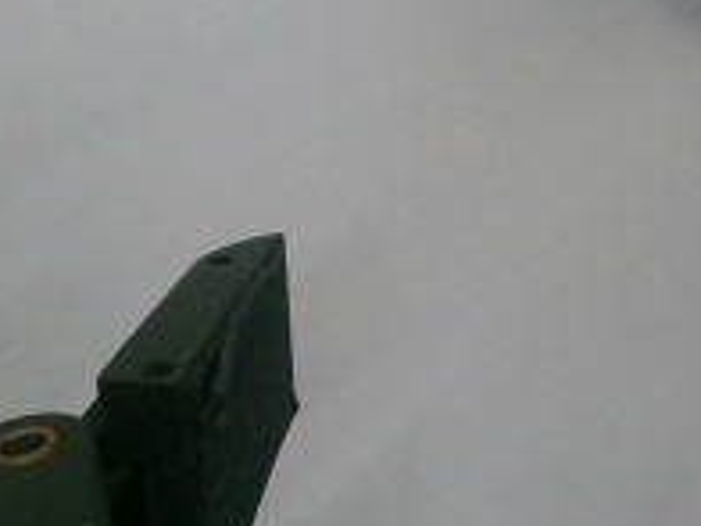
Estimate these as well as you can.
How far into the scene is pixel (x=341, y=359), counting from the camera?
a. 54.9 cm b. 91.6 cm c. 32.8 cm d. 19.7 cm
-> d.
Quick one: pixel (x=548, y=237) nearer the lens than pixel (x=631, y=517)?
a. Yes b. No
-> b.
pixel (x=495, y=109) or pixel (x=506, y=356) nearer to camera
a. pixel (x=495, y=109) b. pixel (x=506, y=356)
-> b.
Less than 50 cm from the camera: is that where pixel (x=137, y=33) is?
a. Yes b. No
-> a.
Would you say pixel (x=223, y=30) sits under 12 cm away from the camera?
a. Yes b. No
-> b.
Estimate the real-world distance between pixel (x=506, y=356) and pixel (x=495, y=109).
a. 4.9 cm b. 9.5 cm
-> b.
